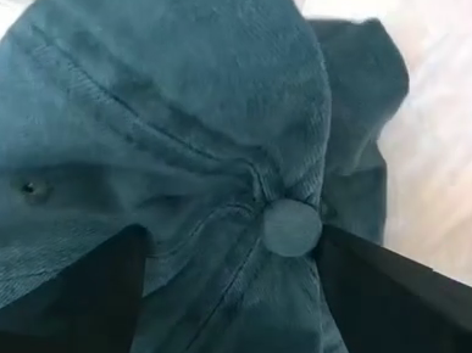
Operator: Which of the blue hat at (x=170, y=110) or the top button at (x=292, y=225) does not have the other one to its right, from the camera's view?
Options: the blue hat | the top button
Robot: the top button
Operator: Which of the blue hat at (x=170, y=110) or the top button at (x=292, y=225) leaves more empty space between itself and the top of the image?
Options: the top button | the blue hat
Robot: the top button
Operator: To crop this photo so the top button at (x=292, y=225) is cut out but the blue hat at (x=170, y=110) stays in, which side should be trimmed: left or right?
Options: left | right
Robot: right
